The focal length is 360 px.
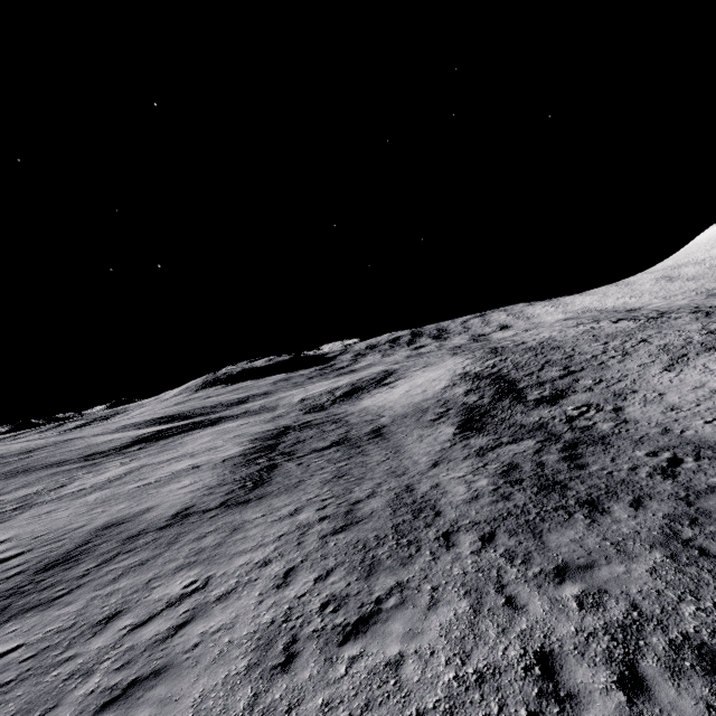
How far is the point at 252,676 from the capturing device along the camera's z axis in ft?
19.7

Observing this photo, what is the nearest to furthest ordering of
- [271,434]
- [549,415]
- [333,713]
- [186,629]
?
[333,713] < [186,629] < [549,415] < [271,434]

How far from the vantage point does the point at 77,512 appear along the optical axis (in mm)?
17391

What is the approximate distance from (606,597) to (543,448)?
966 centimetres

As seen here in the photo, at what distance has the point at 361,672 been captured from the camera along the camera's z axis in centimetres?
568

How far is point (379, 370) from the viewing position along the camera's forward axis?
59.7 meters

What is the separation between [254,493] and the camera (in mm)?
15391

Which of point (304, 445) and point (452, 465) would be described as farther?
point (304, 445)

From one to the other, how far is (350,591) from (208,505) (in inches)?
374

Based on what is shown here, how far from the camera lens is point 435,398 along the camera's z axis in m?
29.0

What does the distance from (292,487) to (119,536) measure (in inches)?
258

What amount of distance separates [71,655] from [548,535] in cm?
1074

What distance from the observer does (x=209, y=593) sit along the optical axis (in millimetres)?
8648

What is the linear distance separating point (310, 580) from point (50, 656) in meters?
5.48

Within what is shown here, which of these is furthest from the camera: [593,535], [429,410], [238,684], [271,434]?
[271,434]

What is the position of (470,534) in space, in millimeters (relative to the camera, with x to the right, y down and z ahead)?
(2898, 4541, 9227)

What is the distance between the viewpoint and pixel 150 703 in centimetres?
586

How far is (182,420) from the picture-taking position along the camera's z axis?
214 feet

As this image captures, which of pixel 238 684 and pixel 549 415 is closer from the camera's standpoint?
pixel 238 684

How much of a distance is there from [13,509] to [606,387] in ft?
119

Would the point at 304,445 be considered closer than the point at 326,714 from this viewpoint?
No

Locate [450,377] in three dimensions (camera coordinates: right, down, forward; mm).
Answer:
(9410, 1996, 36500)

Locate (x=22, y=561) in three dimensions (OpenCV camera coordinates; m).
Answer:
(-12.10, 7.33, 12.93)
